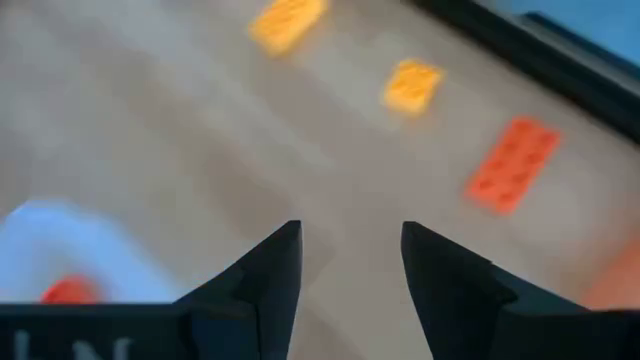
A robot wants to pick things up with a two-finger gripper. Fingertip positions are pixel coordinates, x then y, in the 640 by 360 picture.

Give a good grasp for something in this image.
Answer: [[384, 73], [442, 99]]

